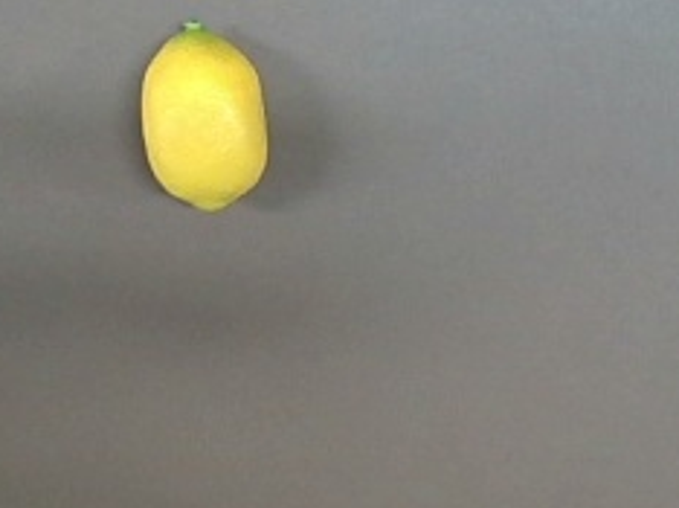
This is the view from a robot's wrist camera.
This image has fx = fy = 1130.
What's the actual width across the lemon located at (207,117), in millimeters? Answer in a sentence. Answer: Measured across, the lemon located at (207,117) comes to 58 mm.
